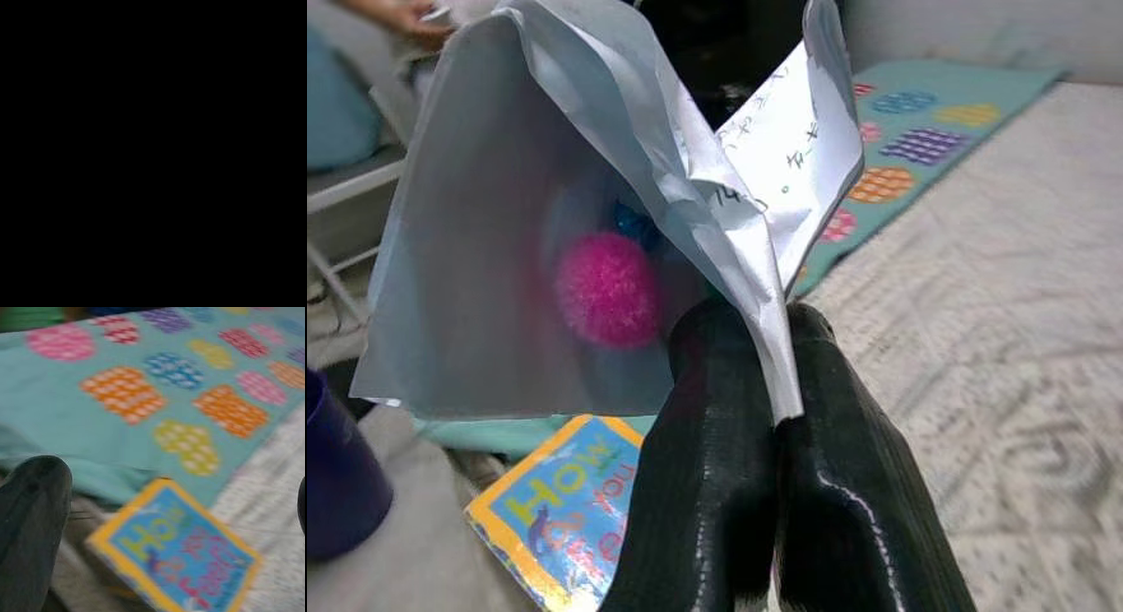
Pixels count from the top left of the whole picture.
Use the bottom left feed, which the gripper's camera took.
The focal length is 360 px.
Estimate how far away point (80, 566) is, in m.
0.463
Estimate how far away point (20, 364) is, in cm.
59.5
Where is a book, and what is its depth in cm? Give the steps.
Position in the image: (178, 556)
Endpoints: (124, 506), (238, 611)
Size in the image = √((238 - 124)² + (611 - 506)²) = 155 px
Physical size ≈ 18.5 cm
Depth = focal length × physical size / size in the image = 360 × 18.5 / 155 = 43.0 cm
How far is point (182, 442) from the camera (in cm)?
60.6
